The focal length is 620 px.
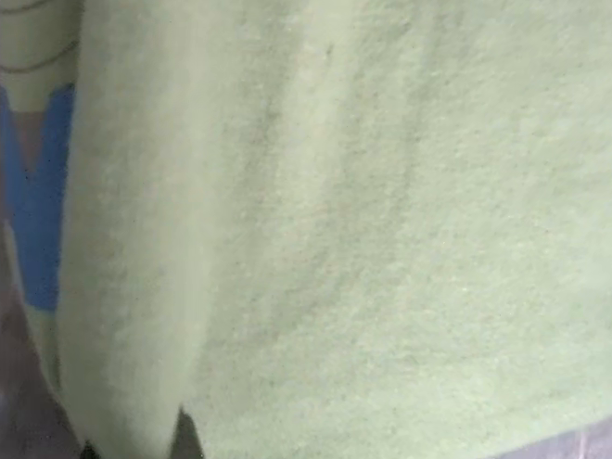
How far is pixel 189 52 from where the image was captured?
0.08 m

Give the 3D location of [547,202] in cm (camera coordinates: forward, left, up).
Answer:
(13.9, -4.5, 0.6)

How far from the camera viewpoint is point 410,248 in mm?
119

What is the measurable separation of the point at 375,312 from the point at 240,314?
0.089ft

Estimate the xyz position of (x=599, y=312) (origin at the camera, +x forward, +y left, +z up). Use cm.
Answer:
(18.0, -6.7, -1.6)

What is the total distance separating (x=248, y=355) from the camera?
0.11 m

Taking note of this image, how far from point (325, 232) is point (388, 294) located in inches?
0.81

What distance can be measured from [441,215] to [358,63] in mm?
34

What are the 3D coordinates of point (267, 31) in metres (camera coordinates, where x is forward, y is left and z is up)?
(0.087, 0.006, 0.026)

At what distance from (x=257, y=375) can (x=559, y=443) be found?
144mm

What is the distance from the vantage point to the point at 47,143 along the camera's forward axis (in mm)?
79

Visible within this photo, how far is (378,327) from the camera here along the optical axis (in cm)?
12.4

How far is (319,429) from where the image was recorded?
0.426 feet

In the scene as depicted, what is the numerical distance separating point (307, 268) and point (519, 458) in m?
0.13

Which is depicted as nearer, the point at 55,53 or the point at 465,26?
the point at 55,53

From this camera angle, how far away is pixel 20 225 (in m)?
0.08

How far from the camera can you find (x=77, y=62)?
7.8 cm

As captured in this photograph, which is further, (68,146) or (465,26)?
(465,26)

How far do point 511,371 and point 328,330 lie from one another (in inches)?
2.62

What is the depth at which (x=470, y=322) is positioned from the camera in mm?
142
